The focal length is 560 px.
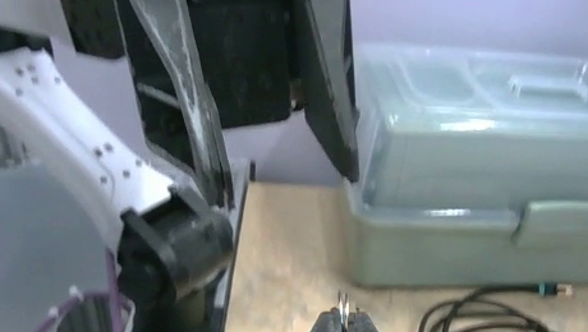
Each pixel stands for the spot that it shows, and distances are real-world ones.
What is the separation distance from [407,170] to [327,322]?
0.408 metres

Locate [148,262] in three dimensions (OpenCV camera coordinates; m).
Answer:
(-0.112, 0.076, 0.441)

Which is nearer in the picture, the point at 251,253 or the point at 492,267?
the point at 492,267

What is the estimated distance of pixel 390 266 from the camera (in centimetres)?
57.5

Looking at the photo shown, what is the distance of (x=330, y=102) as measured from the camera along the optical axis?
17.6cm

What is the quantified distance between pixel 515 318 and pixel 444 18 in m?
0.361

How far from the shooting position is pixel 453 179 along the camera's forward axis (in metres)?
0.521

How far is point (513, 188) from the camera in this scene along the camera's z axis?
529 millimetres

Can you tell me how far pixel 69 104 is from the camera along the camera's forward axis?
497mm

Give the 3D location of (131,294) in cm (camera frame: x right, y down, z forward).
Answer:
(-13.3, 10.6, 46.7)

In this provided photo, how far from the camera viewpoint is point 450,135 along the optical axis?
0.499 m

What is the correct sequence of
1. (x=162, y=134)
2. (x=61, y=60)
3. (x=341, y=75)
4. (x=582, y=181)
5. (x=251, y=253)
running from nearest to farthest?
(x=341, y=75) < (x=162, y=134) < (x=582, y=181) < (x=251, y=253) < (x=61, y=60)

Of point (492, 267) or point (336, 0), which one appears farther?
point (492, 267)

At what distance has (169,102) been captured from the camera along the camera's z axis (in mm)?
216

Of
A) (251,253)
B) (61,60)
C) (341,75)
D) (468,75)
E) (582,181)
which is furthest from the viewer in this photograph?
(61,60)

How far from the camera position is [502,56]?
0.633 metres

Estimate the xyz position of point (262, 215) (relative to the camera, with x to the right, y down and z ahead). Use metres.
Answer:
(-0.038, 0.062, 0.702)

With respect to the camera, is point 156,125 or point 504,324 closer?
point 156,125

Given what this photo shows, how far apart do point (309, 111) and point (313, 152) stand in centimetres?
57.3

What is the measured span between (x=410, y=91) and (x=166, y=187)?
0.802 feet

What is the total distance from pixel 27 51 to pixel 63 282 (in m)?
0.227

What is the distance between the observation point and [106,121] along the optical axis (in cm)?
78.0

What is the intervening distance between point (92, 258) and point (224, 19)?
46.2 centimetres
